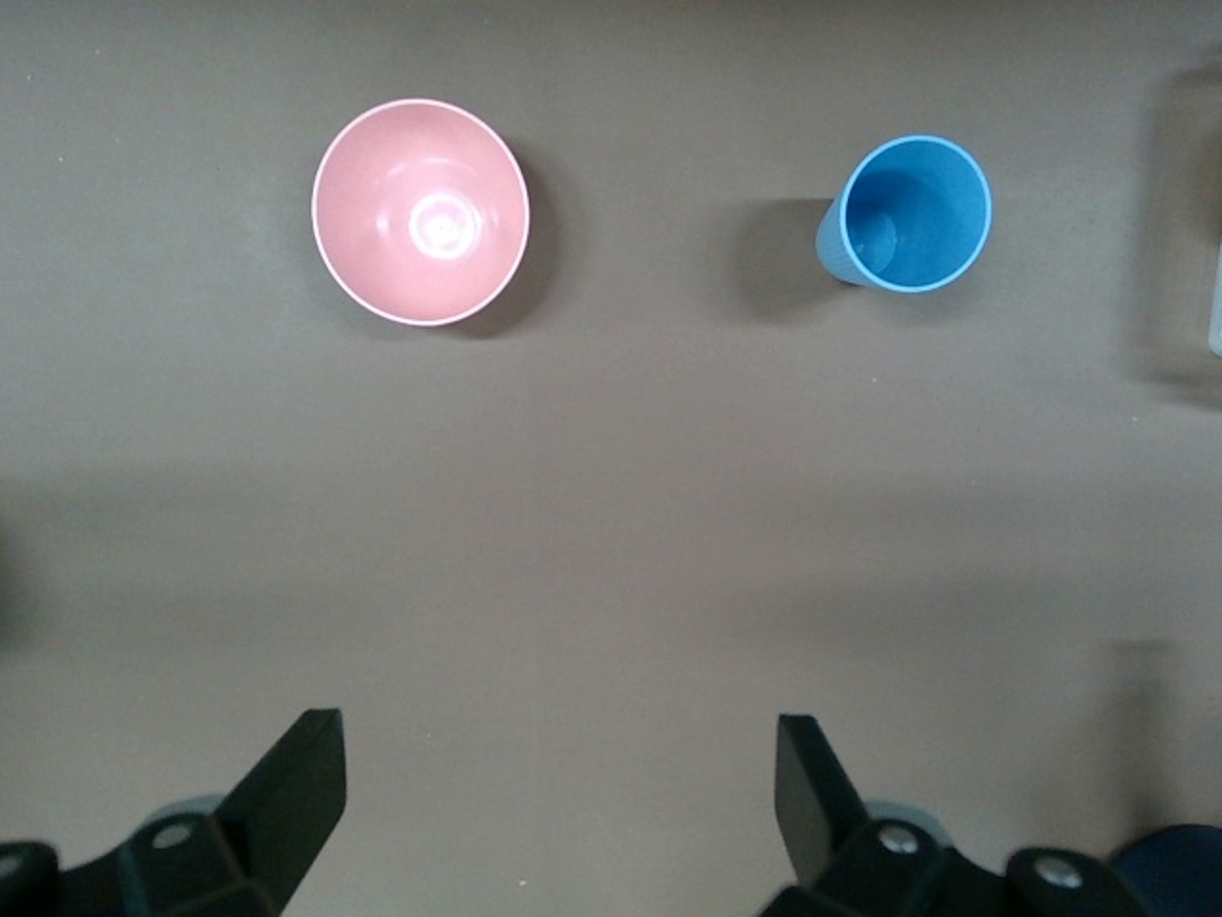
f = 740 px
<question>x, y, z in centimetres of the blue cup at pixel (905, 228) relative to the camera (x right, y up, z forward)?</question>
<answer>[19.1, 15.4, 48.5]</answer>
